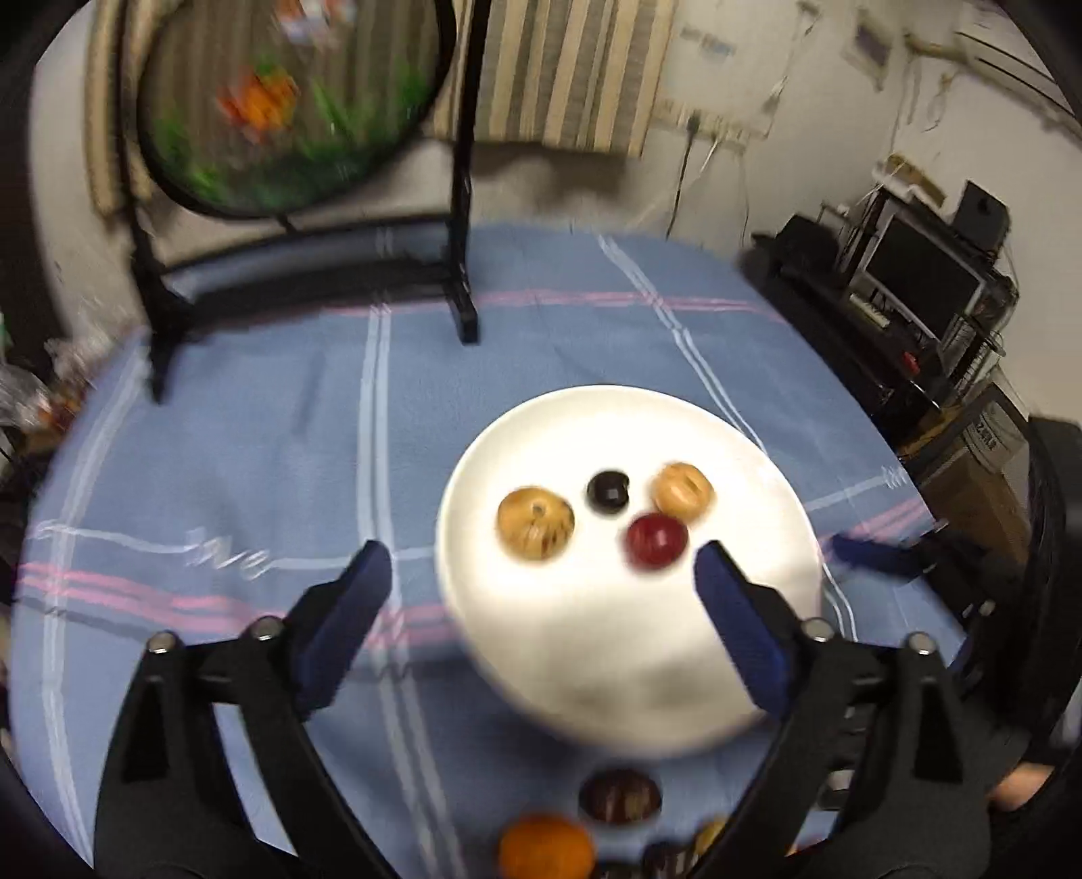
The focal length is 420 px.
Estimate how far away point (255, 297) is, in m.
0.332
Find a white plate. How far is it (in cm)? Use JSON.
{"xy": [629, 670], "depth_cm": 20.4}
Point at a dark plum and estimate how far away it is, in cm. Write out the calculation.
Location: (607, 492)
Endpoints: (607, 470), (607, 514)
Size in pixels = 514 - 470 = 44 px
Real size: about 2.9 cm
Distance from the camera = focal length * real size / size in pixels = 420 * 2.9 / 44 = 27.7 cm
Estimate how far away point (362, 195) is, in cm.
82.6
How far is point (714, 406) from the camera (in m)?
0.360
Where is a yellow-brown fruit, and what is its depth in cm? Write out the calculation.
Location: (536, 523)
Endpoints: (499, 505), (566, 543)
Size in pixels = sqrt((566 - 499)^2 + (543 - 505)^2) = 77 px
Real size: about 4.4 cm
Distance from the camera = focal length * real size / size in pixels = 420 * 4.4 / 77 = 24.0 cm
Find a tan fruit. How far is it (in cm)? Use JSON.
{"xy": [684, 491], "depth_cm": 26.0}
